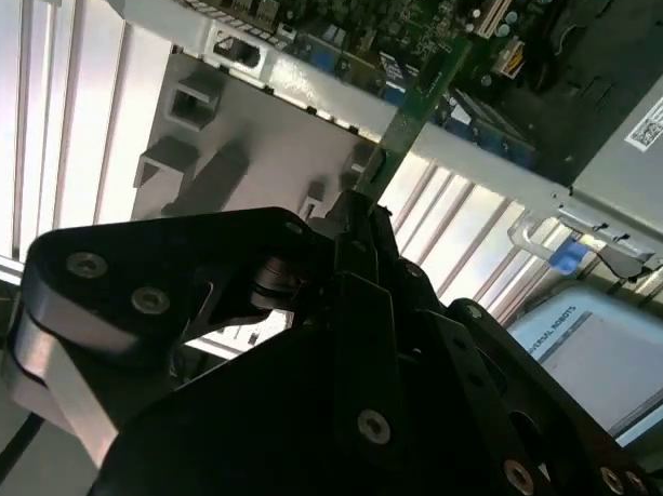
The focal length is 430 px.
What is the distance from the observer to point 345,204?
152 millimetres

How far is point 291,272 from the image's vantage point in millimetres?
113

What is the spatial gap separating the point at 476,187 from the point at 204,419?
37.2cm

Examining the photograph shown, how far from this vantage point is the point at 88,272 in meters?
0.07

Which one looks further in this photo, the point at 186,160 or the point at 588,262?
the point at 588,262

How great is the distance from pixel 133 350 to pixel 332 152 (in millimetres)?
325

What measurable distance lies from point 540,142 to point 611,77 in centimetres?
4.8

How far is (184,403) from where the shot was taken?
6.4cm

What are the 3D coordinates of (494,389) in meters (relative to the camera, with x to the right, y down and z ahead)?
(0.033, 0.028, 0.085)

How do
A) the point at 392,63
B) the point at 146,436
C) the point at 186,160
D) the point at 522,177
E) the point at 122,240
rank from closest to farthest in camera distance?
1. the point at 146,436
2. the point at 122,240
3. the point at 522,177
4. the point at 392,63
5. the point at 186,160

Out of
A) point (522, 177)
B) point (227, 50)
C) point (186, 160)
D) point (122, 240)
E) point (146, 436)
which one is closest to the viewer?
point (146, 436)

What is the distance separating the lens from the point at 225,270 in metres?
0.10

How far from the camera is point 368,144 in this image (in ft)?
1.22

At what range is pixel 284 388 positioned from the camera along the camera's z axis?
74 millimetres

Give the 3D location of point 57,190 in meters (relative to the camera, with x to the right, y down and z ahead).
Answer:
(-0.273, -0.057, 0.423)

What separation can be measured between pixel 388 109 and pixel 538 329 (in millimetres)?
335

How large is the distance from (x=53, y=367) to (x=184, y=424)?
30 mm

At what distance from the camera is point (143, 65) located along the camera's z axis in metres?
0.35

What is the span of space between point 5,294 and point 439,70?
5.994 ft

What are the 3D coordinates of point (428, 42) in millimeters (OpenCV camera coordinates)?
(72, -153, 313)

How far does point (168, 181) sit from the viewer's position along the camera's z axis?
40.0 centimetres
